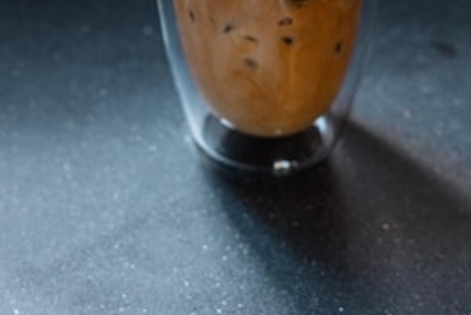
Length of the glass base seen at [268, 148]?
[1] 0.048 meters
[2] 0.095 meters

[1] 0.048 meters

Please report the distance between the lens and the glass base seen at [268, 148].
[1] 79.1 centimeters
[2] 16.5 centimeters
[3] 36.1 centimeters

[1] 79.1 centimeters

